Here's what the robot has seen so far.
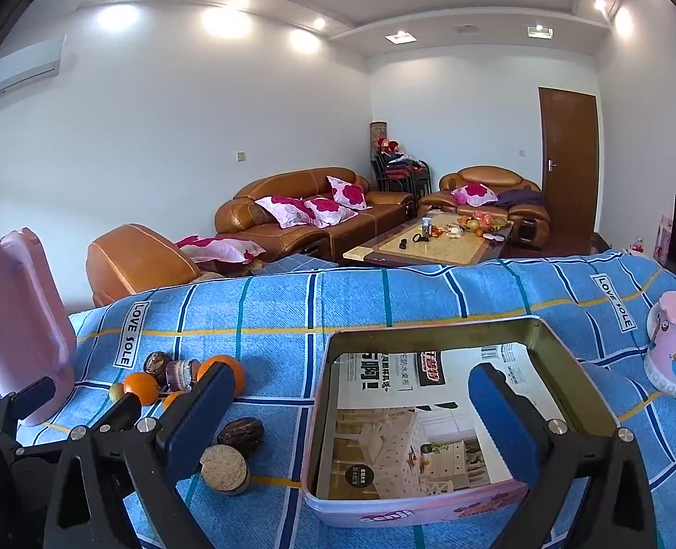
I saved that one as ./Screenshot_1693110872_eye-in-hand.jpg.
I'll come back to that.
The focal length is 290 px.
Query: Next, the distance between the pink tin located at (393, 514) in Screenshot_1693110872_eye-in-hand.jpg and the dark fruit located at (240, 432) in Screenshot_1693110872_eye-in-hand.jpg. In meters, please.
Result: The real-world distance between the pink tin located at (393, 514) in Screenshot_1693110872_eye-in-hand.jpg and the dark fruit located at (240, 432) in Screenshot_1693110872_eye-in-hand.jpg is approximately 0.12 m.
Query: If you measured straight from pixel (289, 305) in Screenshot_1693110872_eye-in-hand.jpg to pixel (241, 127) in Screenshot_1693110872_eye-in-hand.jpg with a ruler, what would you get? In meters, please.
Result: The distance separating pixel (289, 305) in Screenshot_1693110872_eye-in-hand.jpg and pixel (241, 127) in Screenshot_1693110872_eye-in-hand.jpg is roughly 2.68 m.
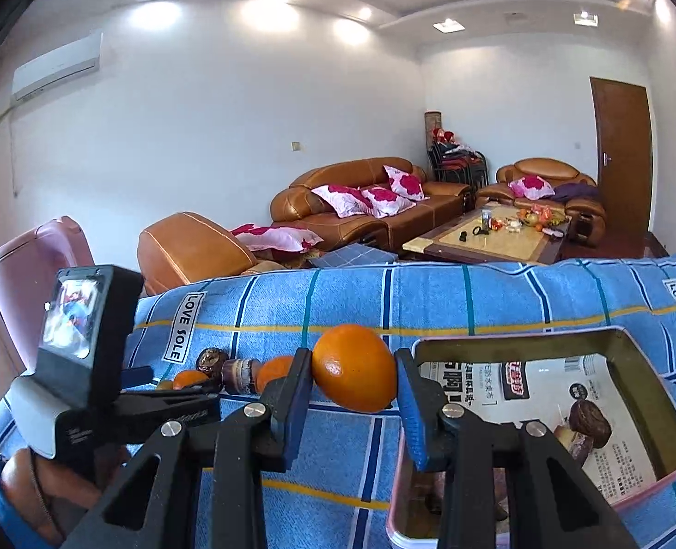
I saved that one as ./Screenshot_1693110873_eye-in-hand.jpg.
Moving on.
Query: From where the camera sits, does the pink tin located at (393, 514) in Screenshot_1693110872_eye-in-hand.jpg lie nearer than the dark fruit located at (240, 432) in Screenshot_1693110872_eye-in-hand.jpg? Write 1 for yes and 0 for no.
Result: 1
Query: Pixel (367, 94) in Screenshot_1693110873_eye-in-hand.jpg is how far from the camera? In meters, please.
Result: In camera coordinates, pixel (367, 94) in Screenshot_1693110873_eye-in-hand.jpg has a depth of 2.93 m.
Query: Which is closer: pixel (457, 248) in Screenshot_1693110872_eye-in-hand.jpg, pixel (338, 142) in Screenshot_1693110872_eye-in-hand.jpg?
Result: Checking pixel (457, 248) in Screenshot_1693110872_eye-in-hand.jpg against pixel (338, 142) in Screenshot_1693110872_eye-in-hand.jpg, the one with less depth is pixel (457, 248) in Screenshot_1693110872_eye-in-hand.jpg.
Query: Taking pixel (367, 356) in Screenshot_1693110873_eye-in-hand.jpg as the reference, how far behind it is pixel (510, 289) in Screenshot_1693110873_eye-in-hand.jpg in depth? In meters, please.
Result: The range offset of pixel (510, 289) in Screenshot_1693110873_eye-in-hand.jpg beyond pixel (367, 356) in Screenshot_1693110873_eye-in-hand.jpg is 0.13 m.
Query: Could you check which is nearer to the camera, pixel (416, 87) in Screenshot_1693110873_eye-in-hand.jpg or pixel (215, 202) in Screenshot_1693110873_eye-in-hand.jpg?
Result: Of pixel (416, 87) in Screenshot_1693110873_eye-in-hand.jpg and pixel (215, 202) in Screenshot_1693110873_eye-in-hand.jpg, the one in front from the camera's view is pixel (215, 202) in Screenshot_1693110873_eye-in-hand.jpg.
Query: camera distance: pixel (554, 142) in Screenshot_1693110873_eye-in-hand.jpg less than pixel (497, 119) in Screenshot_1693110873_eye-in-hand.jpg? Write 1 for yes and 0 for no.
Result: 1
